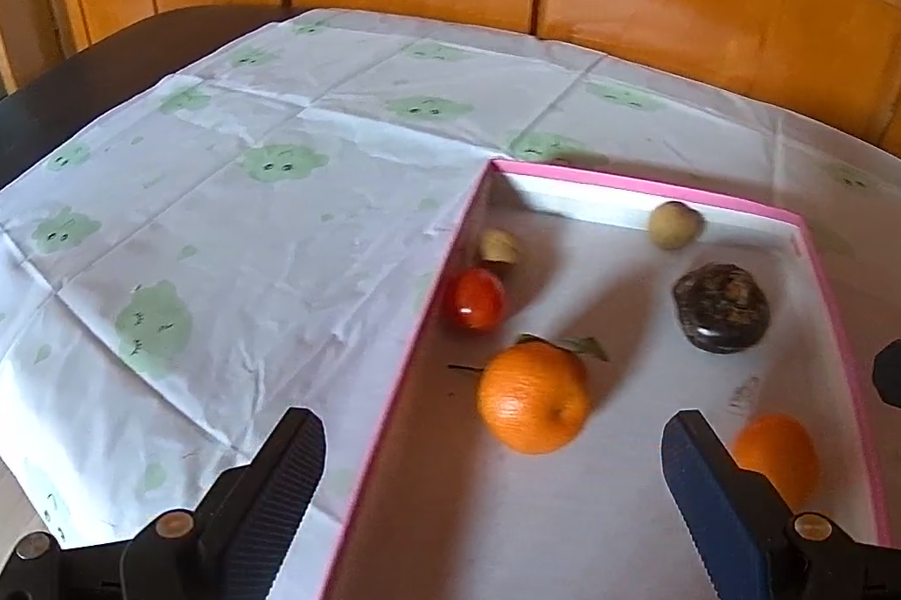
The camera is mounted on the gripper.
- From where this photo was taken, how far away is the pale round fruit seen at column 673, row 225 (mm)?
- 275 mm
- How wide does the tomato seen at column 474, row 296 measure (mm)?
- 25 mm
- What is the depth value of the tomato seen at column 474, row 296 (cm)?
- 22.7 cm
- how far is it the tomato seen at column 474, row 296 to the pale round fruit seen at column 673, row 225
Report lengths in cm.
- 11.9 cm
